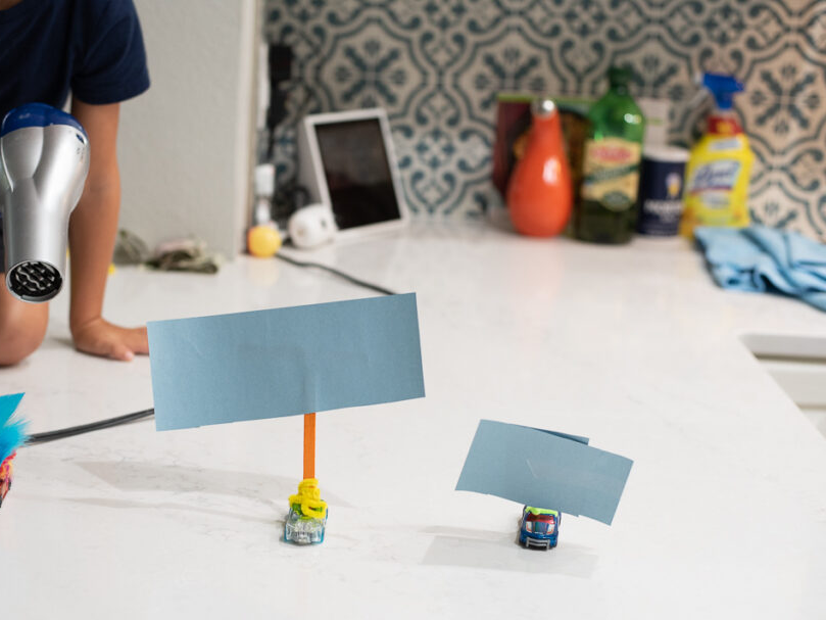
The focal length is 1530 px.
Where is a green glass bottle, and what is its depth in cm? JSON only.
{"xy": [611, 165], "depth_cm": 238.5}
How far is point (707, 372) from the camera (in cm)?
186.8
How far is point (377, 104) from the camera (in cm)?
252.3
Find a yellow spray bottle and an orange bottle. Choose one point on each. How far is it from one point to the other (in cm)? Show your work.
Yellow spray bottle: at (719, 165), depth ~ 241.2 cm
Orange bottle: at (540, 178), depth ~ 239.8 cm
Offset in the image plane ~ 28.3 cm
Depth offset = 241.2 - 239.8 = 1.4 cm
Distance = sqrt(offset in the image plane**2 + depth offset**2) = sqrt(28.3**2 + 1.4**2) = 28.3 cm
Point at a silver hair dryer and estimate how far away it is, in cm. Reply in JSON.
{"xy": [26, 198], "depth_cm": 149.4}
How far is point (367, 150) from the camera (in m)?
2.46
